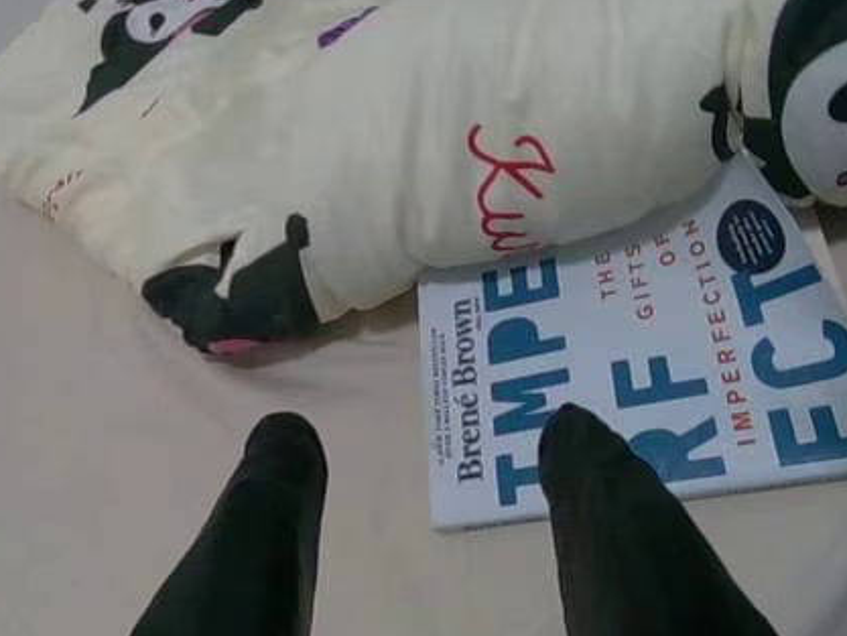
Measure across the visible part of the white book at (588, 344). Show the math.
True size ≈ 19.7 cm
Edge pixels: (419, 367), (842, 311)
Size in the image = √((842 − 419)² + (367 − 311)²) = 427 px
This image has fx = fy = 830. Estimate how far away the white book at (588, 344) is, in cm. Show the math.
Distance from the camera = focal length × true size ÷ size in the image = 830 × 19.7 ÷ 427 = 38.3 cm
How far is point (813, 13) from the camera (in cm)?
32.2
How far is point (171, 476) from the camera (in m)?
0.504
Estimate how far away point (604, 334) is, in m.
0.408
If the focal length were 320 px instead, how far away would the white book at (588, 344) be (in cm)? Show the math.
Distance from the camera = focal length × true size ÷ size in the image = 320 × 19.7 ÷ 427 = 14.8 cm
